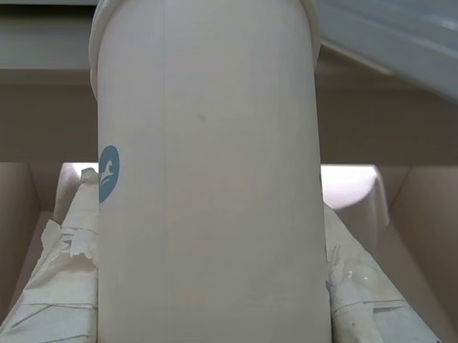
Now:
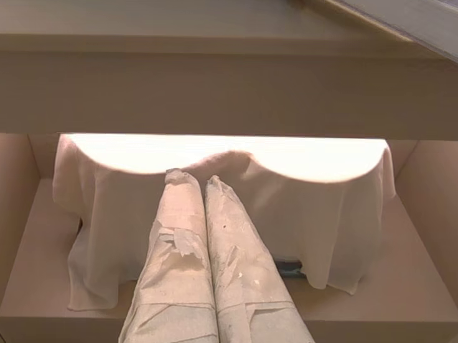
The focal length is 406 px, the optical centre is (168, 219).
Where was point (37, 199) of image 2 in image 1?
[38, 231]
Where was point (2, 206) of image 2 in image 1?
[4, 237]
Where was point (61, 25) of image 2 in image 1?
[66, 61]
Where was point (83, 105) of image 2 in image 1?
[85, 135]
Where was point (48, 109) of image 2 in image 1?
[52, 139]
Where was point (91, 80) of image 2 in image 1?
[93, 111]
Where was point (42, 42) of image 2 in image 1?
[48, 77]
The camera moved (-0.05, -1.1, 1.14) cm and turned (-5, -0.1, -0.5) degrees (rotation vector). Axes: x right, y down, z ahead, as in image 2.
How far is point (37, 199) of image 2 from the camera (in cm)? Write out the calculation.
In image 1: (38, 231)
Lens distortion: small
With the camera's turn undone = (38, 231) rotated by (5, 0.1, 0.5) degrees = (39, 194)
Disparity in y = 194 - 199 = -5 px, too small to triangulate
Estimated depth: about 87.5 cm
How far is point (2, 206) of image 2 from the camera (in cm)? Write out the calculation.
In image 1: (4, 237)
Lens distortion: small
With the camera's turn undone = (4, 237) rotated by (5, 0.1, 0.5) degrees = (5, 200)
Disparity in y = 200 - 206 = -6 px, too small to triangulate
Estimated depth: about 71.8 cm
